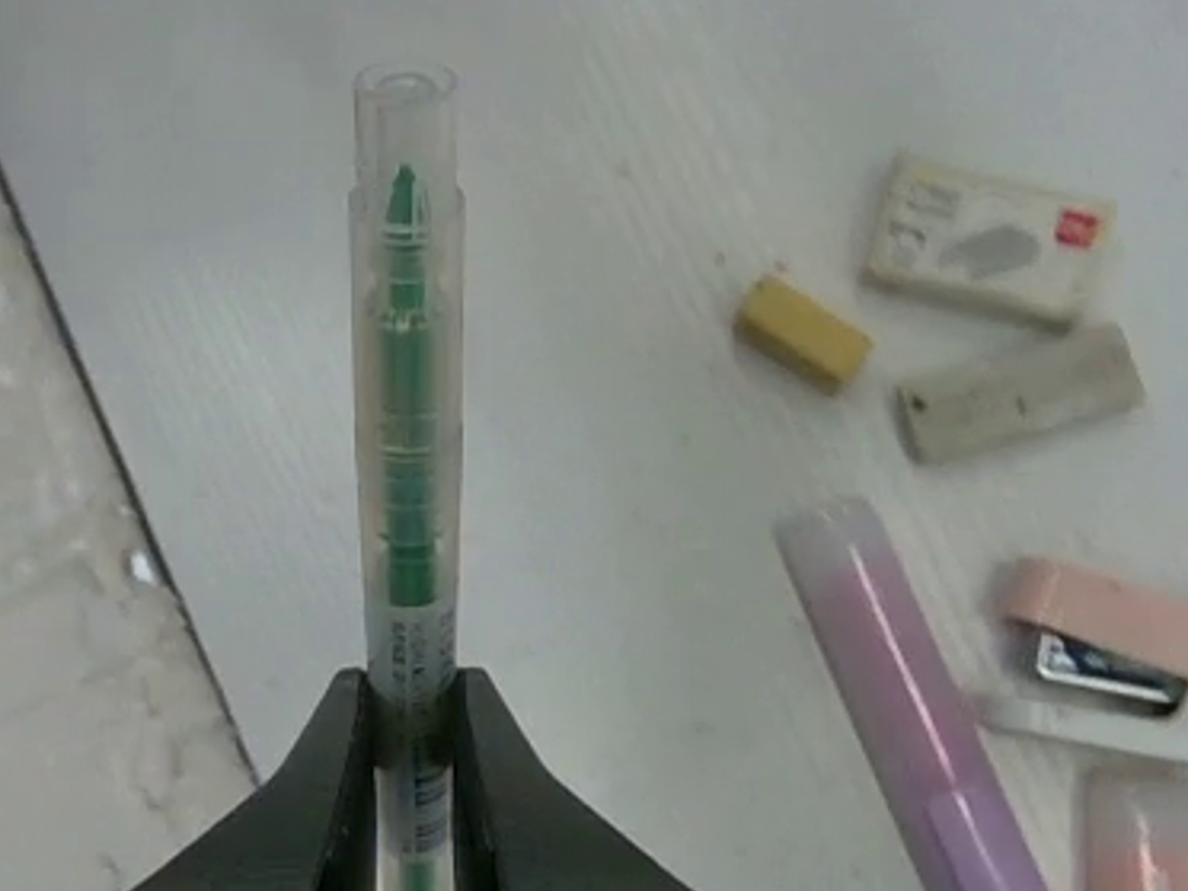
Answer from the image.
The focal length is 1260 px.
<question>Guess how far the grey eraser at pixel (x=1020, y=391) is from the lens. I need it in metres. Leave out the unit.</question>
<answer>0.305</answer>
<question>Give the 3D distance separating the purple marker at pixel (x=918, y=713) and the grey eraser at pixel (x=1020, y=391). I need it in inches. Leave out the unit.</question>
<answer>3.3</answer>
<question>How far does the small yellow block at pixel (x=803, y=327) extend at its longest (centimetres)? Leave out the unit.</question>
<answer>3.3</answer>
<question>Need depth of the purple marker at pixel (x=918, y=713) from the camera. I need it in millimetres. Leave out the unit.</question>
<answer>300</answer>
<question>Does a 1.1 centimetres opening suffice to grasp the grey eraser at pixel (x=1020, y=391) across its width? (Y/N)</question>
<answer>N</answer>
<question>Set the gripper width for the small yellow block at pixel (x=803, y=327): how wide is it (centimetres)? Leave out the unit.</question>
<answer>1.9</answer>
